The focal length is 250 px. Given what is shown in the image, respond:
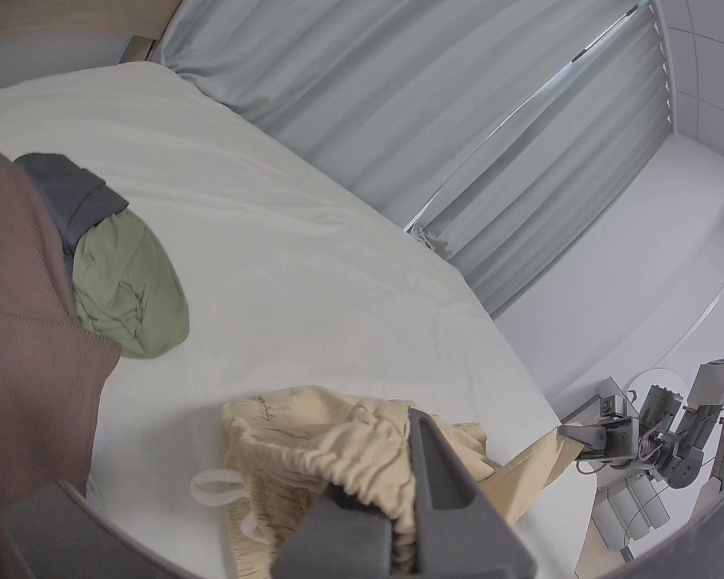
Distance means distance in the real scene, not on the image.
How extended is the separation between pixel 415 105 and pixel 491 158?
51.1cm

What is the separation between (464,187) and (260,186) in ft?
3.632

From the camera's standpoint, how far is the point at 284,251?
1.394 ft

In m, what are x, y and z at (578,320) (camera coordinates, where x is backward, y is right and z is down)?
(-1.606, 1.765, 0.275)

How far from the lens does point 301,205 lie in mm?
608

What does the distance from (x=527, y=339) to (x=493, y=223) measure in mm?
1118

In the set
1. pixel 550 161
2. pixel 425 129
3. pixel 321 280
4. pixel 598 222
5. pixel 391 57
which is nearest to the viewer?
pixel 321 280

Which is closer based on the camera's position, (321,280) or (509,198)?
(321,280)

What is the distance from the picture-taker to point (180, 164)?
36.6 cm

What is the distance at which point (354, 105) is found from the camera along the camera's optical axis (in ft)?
2.952

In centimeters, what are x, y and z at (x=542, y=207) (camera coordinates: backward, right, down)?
(-143.1, 124.4, -57.7)

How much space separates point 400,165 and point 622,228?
1.999 meters

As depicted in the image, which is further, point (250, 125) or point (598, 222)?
point (598, 222)

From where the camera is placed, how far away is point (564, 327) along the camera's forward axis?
5.501 feet

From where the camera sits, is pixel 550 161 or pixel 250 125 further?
pixel 550 161

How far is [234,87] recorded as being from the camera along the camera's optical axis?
0.745 metres

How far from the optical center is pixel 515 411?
57.8 centimetres

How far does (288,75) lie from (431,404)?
112.8cm

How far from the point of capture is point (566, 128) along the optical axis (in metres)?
0.989

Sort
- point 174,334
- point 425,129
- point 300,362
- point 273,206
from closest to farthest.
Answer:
1. point 174,334
2. point 300,362
3. point 273,206
4. point 425,129

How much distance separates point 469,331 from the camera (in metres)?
0.824

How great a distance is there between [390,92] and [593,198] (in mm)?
1746

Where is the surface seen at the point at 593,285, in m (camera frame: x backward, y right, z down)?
(-1.538, 1.885, -0.025)
